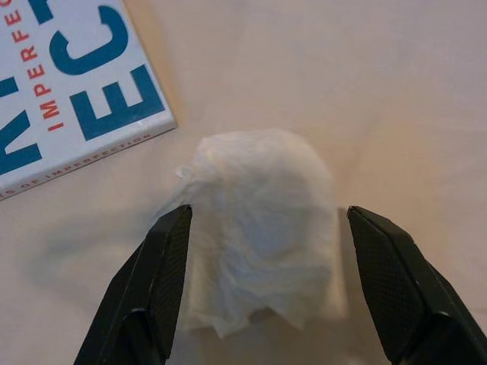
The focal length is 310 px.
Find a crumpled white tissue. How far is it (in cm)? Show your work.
Pixel: (259, 227)
Edge pixels: (240, 131), (261, 309)
Size in pixels = sqrt((261 - 240)^2 + (309 - 131)^2) = 179 px
True size ≈ 6.2 cm
Distance = focal length * true size / size in pixels = 310 * 6.2 / 179 = 10.7 cm
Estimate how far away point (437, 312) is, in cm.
6.1
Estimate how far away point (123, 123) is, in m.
0.121
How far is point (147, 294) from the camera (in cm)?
6.6
